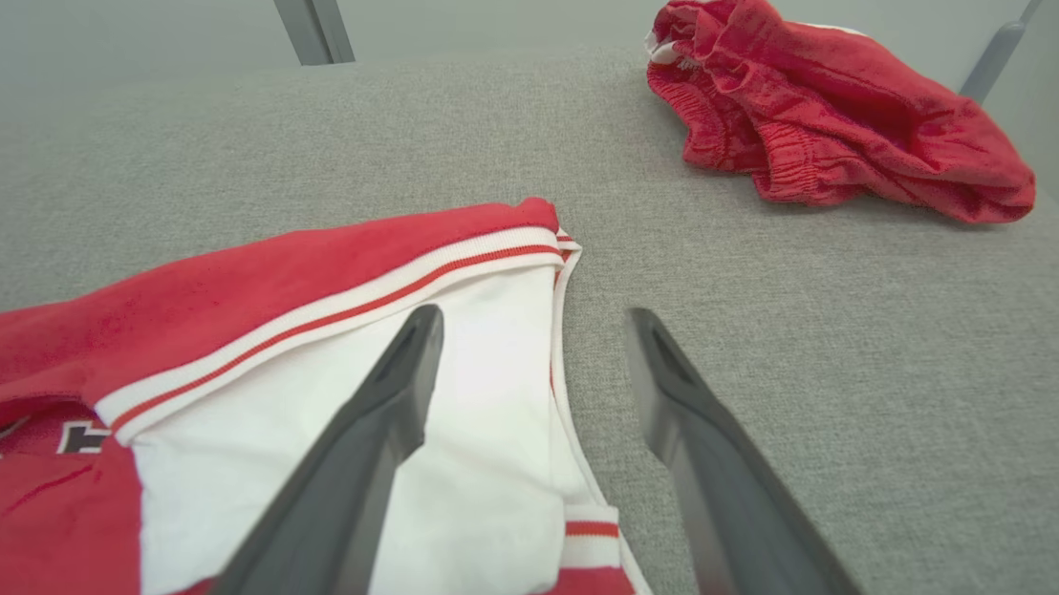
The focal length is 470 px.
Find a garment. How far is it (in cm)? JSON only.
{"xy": [808, 112], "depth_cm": 19.5}
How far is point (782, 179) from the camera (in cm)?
19.9
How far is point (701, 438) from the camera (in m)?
0.073
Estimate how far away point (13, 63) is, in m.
0.610
